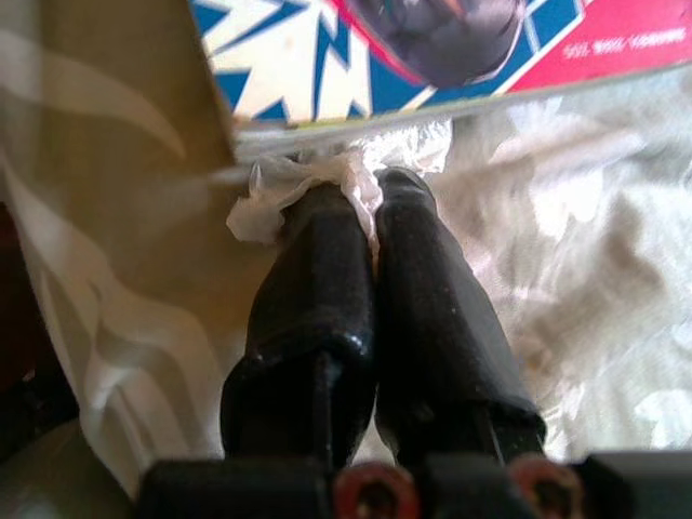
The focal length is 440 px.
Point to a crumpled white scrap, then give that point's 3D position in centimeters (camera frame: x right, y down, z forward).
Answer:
(284, 189), at (-1.2, -1.3, 8.9)

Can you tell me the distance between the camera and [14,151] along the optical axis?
91 millimetres

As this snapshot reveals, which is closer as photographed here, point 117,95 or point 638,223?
point 117,95

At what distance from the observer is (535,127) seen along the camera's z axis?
0.117 metres

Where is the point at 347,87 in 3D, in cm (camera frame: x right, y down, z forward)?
(0.1, -2.8, 7.3)

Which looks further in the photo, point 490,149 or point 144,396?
point 490,149

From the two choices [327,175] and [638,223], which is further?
[638,223]

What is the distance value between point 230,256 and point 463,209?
0.060 metres

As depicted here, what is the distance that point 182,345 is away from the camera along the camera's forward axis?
0.300 ft

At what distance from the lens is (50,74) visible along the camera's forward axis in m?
0.085

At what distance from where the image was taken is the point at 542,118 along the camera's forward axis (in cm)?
11.8

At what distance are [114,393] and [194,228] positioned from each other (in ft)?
0.133

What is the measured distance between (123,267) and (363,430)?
6.0 cm

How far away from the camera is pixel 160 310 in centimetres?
9.2

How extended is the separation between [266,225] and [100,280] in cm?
3.8

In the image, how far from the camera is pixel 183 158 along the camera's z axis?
89 millimetres

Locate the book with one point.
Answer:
[434,53]

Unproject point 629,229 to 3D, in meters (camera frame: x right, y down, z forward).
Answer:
(0.085, -0.007, 0.127)

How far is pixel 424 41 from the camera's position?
7.7 cm
